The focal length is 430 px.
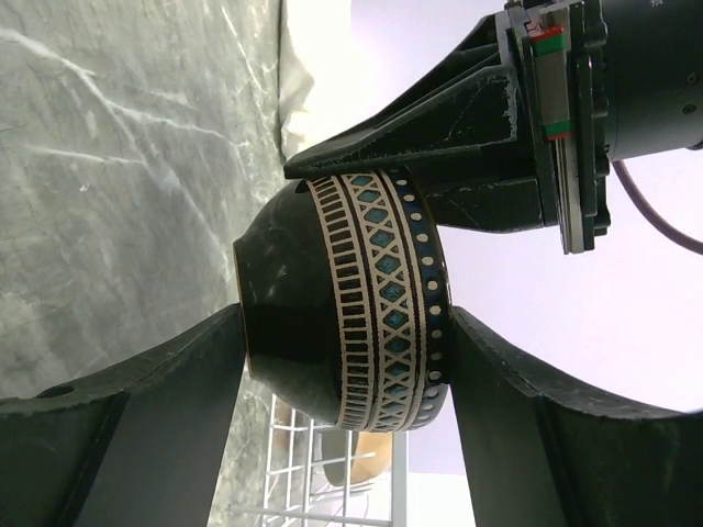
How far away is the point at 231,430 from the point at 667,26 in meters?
0.302

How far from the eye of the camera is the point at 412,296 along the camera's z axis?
0.123 m

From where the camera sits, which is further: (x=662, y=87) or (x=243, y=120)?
(x=243, y=120)

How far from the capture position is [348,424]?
13.8 cm

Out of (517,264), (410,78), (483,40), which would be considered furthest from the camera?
(517,264)

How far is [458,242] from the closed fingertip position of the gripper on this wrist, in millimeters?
568

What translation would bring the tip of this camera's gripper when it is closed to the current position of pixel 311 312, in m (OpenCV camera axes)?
(-0.009, -0.004, -0.024)

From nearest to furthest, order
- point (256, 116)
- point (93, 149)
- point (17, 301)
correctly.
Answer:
point (17, 301) < point (93, 149) < point (256, 116)

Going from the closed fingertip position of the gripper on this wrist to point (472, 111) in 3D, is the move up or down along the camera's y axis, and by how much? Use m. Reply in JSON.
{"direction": "up", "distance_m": 0.062}

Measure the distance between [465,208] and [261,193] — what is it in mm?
238

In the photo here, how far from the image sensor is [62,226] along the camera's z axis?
0.453ft

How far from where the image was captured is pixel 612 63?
132 mm

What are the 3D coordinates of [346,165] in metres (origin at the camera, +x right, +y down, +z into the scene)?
(-0.004, -0.032, 0.142)

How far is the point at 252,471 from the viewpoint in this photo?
1.092 ft

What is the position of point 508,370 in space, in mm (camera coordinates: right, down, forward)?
(30, 22, 88)

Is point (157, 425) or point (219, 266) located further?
point (219, 266)

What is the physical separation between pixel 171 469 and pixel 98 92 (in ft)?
0.440

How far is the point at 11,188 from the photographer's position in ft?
0.392

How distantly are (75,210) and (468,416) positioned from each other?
0.462ft

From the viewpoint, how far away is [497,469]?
0.296 ft

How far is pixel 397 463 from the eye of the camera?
0.907 feet

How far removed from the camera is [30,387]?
127 mm

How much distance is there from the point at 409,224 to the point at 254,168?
0.759ft

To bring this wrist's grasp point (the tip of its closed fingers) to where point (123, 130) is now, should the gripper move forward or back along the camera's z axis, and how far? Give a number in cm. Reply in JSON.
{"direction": "forward", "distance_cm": 2.0}

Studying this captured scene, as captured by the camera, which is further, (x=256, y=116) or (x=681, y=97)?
(x=256, y=116)

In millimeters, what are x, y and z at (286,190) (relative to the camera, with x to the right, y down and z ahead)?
(-26, -24, 150)

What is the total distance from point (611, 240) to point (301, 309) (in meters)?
0.685
